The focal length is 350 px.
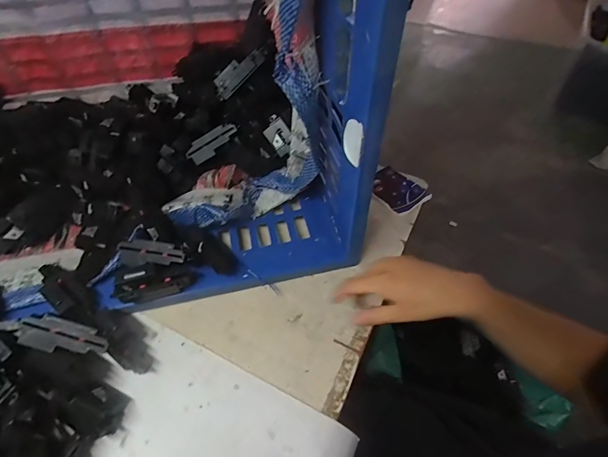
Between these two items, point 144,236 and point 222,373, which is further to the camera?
point 144,236

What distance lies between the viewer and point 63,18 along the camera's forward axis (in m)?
0.555

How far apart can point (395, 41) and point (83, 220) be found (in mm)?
493

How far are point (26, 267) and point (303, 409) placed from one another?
0.436 meters

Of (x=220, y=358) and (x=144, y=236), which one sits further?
(x=144, y=236)

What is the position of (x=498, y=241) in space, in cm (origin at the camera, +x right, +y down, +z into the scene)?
(77.5, 5.4, 138.3)

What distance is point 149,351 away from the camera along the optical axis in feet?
1.441

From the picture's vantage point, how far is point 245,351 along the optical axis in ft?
1.430

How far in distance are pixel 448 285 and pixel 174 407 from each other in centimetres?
33.2

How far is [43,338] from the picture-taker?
0.389 meters

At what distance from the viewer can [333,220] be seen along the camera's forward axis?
1.705 ft

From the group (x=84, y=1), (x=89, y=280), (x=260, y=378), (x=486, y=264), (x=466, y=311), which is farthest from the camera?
(x=486, y=264)

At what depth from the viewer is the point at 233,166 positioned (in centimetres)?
55.5

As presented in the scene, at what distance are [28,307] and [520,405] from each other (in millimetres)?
852

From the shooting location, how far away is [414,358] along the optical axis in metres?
0.777

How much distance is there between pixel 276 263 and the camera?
0.498 metres

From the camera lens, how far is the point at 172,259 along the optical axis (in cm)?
45.5

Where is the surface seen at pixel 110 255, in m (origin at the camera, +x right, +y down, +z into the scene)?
(-0.274, 0.038, 0.491)

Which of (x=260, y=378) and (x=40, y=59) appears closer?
(x=260, y=378)

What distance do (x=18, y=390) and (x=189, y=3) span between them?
0.593m

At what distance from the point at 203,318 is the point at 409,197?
38.2 centimetres

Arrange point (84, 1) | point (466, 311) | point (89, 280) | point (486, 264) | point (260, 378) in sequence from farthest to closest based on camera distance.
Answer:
point (486, 264) > point (84, 1) > point (89, 280) > point (260, 378) > point (466, 311)

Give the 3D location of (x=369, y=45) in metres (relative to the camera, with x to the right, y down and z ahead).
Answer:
(0.053, -0.149, 0.283)
